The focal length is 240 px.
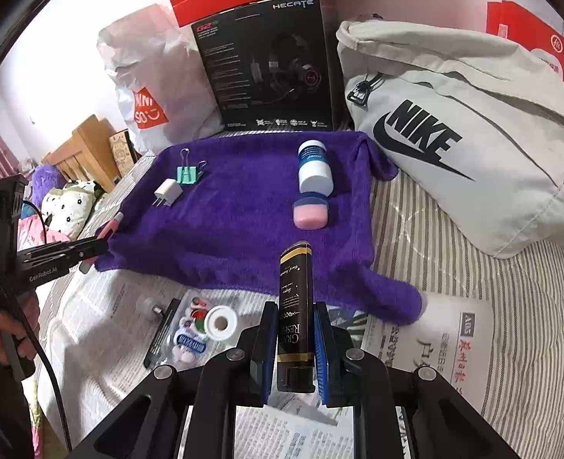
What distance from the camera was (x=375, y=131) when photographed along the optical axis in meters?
0.266

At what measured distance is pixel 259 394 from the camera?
6.2 cm

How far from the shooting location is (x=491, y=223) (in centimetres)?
15.4

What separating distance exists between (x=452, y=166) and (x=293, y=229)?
6.82 inches

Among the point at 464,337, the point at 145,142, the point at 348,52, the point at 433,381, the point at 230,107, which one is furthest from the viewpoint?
the point at 145,142

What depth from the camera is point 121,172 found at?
0.777 m

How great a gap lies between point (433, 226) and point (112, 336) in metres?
0.385

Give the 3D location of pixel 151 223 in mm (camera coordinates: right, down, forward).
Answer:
(-186, -11, 301)

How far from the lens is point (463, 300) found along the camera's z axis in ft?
0.498

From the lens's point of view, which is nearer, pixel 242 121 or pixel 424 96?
pixel 424 96

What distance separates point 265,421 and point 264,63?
1.406ft

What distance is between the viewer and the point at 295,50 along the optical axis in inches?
10.44

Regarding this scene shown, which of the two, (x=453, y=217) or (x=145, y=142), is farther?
(x=145, y=142)

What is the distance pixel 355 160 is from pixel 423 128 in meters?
0.094

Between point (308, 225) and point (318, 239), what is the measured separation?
0.058 ft

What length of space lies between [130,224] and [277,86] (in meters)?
0.302

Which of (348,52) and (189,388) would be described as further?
(348,52)

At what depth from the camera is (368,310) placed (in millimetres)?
172

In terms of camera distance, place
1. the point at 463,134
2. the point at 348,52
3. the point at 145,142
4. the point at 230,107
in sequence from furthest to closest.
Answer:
the point at 145,142
the point at 230,107
the point at 348,52
the point at 463,134

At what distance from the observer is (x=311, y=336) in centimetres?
10.2

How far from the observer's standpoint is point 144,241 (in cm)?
25.8

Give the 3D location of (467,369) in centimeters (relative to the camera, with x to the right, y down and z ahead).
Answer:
(14.4, 10.6, 11.7)

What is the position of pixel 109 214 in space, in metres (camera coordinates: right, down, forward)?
(-0.331, -0.036, 0.365)
